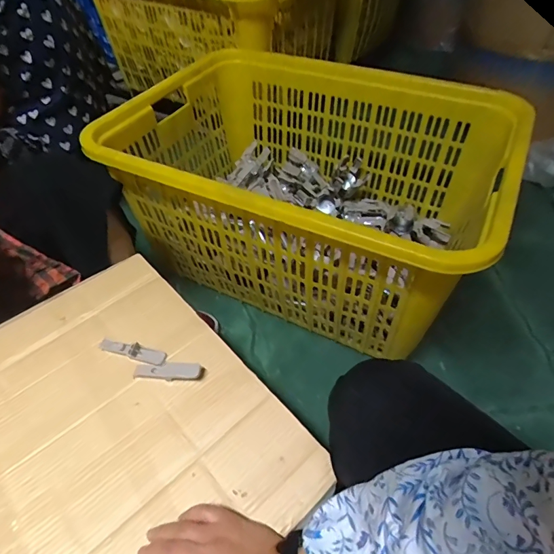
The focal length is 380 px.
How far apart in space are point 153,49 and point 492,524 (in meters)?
1.565

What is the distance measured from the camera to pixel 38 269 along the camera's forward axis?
77.9 cm

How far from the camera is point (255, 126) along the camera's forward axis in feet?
3.989

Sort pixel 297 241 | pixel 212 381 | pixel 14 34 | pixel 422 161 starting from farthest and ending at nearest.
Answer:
pixel 422 161 > pixel 14 34 > pixel 297 241 > pixel 212 381

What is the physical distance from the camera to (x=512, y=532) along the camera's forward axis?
0.248 metres

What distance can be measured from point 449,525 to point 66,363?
520 millimetres

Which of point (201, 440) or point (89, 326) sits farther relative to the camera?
point (89, 326)

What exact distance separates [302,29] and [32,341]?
1.265 m

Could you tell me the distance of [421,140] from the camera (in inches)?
39.98

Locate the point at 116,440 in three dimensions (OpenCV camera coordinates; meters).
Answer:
(-0.203, 0.206, 0.484)

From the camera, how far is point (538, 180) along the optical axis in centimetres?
128.1

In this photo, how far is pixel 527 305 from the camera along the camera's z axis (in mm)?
1017

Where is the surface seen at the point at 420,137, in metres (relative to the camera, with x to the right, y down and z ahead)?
(0.378, -0.367, 1.011)

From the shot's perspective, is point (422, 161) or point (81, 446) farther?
point (422, 161)

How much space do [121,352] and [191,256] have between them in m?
0.409

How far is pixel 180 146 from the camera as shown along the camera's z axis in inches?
41.62

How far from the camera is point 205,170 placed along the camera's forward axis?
3.904ft

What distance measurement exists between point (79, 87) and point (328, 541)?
1.121 meters

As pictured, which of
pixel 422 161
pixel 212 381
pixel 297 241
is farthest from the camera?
pixel 422 161

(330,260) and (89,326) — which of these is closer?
(89,326)

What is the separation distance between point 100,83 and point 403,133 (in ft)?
2.892

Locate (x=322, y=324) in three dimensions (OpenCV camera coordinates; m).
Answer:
(0.105, 0.109, 0.876)

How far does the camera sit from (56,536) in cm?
41.9
